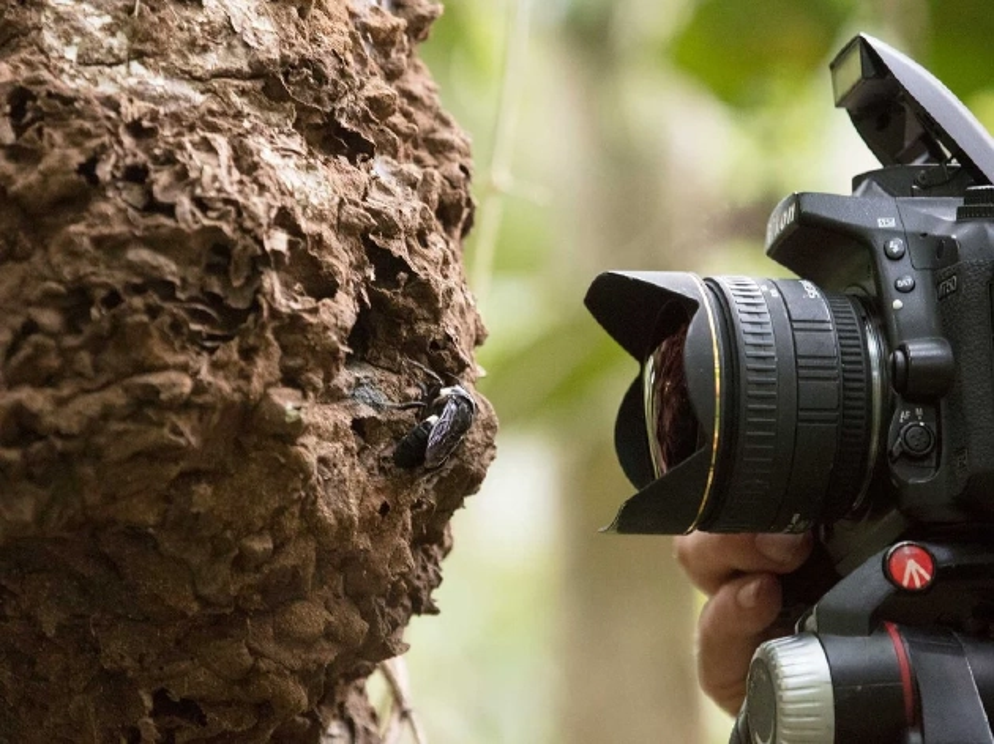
the lens focus ring camera range = 0.509m.
viewer distance to the spot at pixel (16, 579) = 0.461m.
the camera lens located at (767, 404) distance to camera = 0.509m.
dist the lens focus ring located at (754, 410) to the front lens element located at (669, 402) = 0.030m.
dist the spot at pixel (426, 491) to the camera lens located at (767, 404) = 0.100m.
